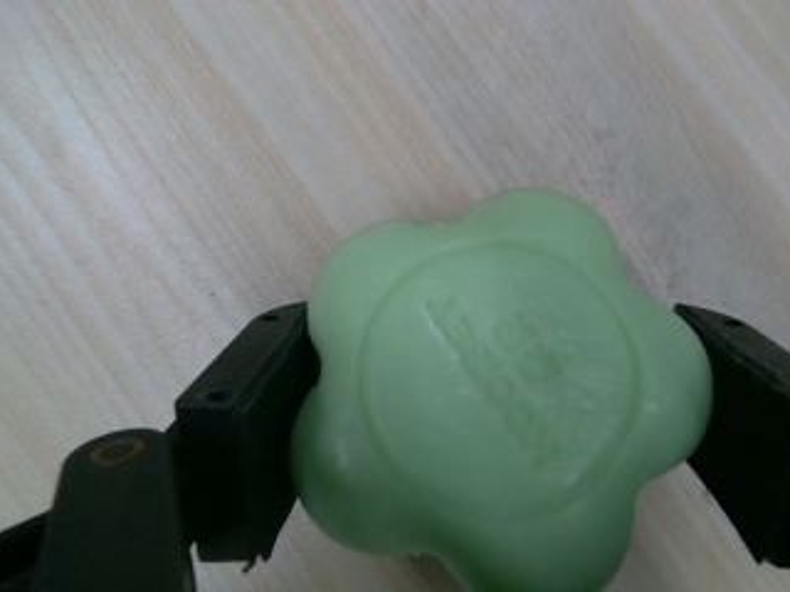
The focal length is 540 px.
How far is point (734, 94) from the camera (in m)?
0.12
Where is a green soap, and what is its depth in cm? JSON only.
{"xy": [509, 398], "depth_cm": 6.9}
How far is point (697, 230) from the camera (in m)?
0.12
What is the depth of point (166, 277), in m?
0.11
